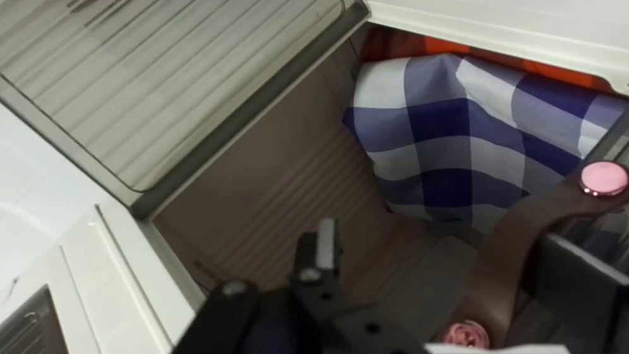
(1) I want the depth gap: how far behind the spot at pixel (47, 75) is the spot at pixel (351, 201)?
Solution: ~18.7 centimeters
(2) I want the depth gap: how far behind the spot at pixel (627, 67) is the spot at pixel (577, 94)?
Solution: ~5.6 centimeters
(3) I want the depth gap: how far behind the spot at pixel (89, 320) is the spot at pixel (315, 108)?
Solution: ~14.1 centimeters
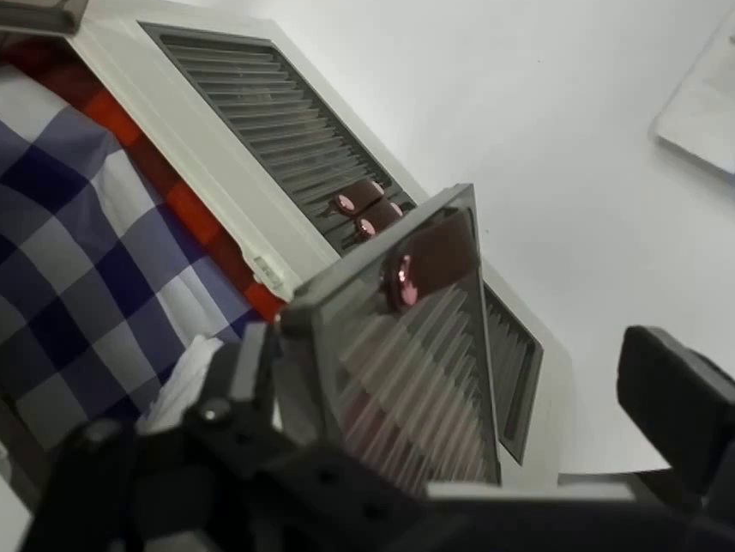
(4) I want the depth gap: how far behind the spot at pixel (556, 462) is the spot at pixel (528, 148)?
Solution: ~15.0 centimeters
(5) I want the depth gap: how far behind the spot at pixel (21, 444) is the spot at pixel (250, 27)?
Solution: ~14.1 centimeters
